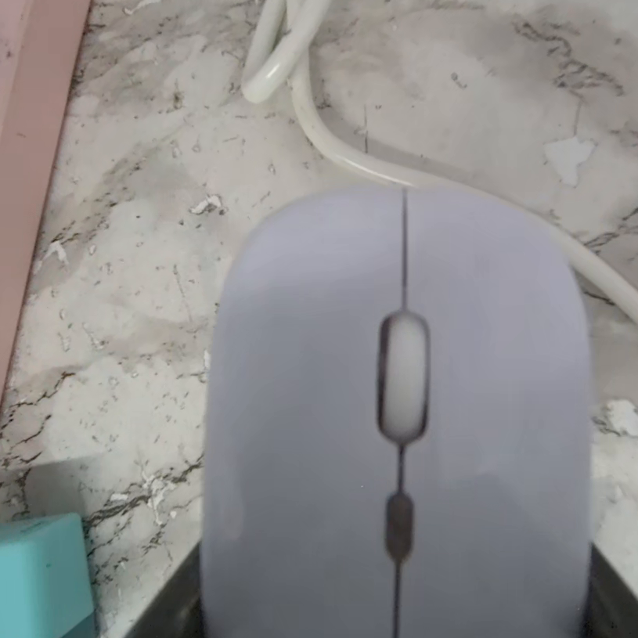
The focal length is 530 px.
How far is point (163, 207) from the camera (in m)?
0.192
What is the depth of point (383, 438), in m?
0.068
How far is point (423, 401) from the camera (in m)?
0.069
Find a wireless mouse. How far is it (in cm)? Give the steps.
Location: (402, 378)
Edges: (203, 464), (588, 466)
Apparent size = √((588 − 203)² + (466 − 464)²) = 385 px
Actual size ≈ 5.1 cm
Distance = focal length × actual size / apparent size = 530 × 5.1 / 385 = 7.0 cm
